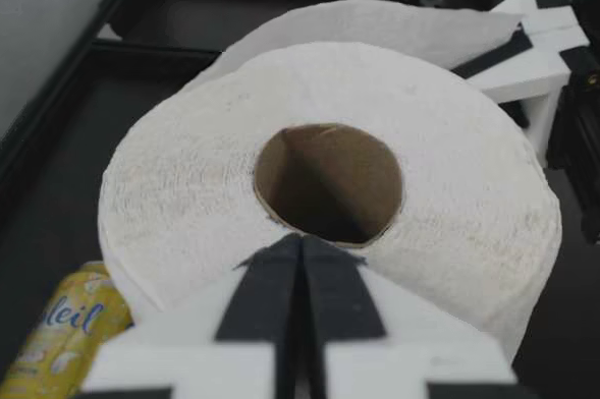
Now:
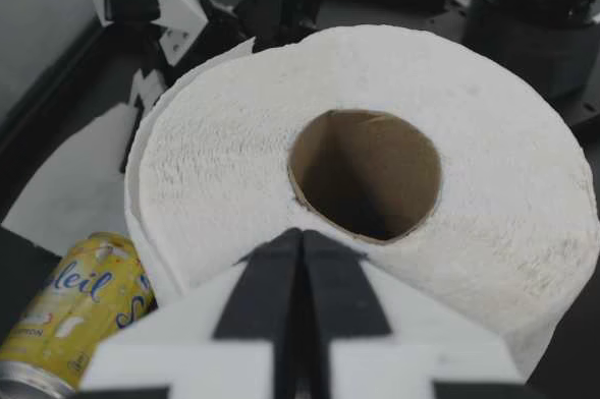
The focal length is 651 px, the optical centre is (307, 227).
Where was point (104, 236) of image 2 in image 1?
[93, 268]
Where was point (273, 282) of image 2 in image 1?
on the gripper
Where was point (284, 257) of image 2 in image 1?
on the gripper
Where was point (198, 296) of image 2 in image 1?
on the gripper
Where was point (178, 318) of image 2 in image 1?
on the gripper
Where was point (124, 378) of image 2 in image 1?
on the gripper
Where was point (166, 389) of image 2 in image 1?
on the gripper
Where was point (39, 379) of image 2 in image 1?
out of view
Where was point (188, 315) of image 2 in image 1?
on the gripper
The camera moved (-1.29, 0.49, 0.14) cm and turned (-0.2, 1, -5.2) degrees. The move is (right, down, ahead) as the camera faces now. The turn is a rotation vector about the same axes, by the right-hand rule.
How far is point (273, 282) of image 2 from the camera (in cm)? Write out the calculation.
In image 1: it moves with the camera, so can't triangulate
Estimated depth ≈ 8.8 cm
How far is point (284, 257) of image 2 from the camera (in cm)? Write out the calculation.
In image 1: it moves with the camera, so can't triangulate
Estimated depth ≈ 9.8 cm
